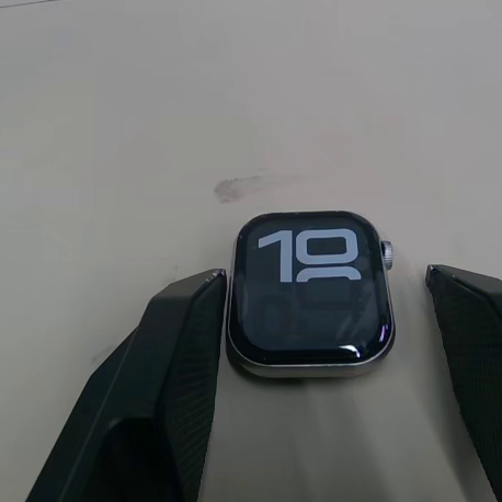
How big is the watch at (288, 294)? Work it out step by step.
True span ≈ 3.5 cm
Endpoints: (229, 294), (389, 294)
Span in pixels = 389 − 229 = 160 px
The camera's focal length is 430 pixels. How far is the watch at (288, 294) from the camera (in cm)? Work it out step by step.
Distance from the camera = focal length × true span ÷ span in pixels = 430 × 3.5 ÷ 160 = 9.4 cm
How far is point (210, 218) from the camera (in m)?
0.119
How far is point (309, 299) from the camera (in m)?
0.089
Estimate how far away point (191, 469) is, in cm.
7.1
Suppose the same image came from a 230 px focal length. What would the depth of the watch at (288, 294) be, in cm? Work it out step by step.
Distance from the camera = focal length × true span ÷ span in pixels = 230 × 3.5 ÷ 160 = 5.0 cm
